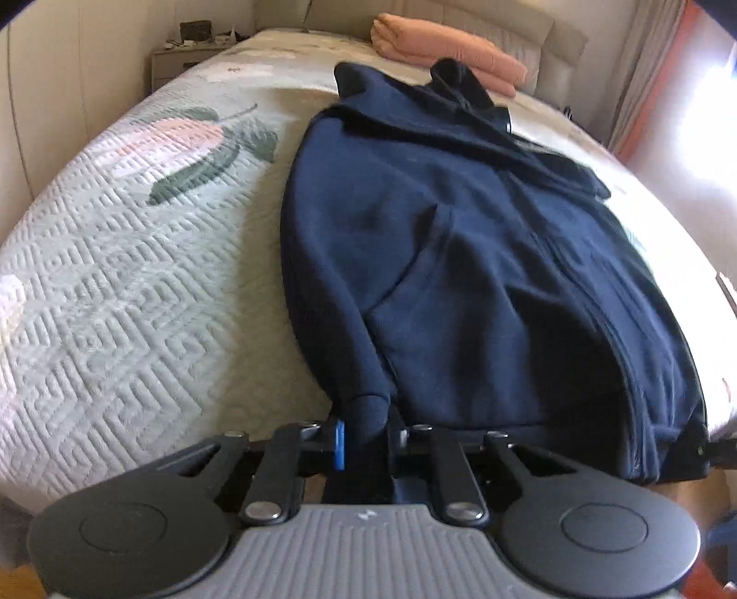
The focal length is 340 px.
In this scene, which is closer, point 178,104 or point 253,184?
point 253,184

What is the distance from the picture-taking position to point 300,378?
0.182m

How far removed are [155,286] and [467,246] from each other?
240 mm

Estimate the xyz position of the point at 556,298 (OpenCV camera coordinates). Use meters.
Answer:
(0.160, -0.022, 0.250)

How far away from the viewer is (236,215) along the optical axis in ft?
0.822

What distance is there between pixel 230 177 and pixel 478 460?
0.309 m

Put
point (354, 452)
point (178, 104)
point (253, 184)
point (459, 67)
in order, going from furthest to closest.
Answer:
1. point (459, 67)
2. point (178, 104)
3. point (253, 184)
4. point (354, 452)

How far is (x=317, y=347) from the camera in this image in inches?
7.31

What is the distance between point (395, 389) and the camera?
0.191 m

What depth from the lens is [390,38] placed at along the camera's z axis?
3.361 ft

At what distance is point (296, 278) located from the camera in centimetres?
21.0

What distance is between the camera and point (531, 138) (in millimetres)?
687

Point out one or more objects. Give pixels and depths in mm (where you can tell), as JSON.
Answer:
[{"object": "nightstand", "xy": [185, 55]}, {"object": "navy hoodie", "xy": [484, 258], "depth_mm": 264}, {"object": "folded peach blanket", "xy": [442, 51], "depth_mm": 1000}, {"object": "bed", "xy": [114, 286], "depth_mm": 184}]

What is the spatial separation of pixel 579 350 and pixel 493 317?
0.072 meters

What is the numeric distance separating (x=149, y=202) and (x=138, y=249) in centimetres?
6.3

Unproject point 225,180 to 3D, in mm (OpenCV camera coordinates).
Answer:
(-128, -134, 278)

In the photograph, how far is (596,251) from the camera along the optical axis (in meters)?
0.342

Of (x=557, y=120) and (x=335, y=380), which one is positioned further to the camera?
(x=557, y=120)
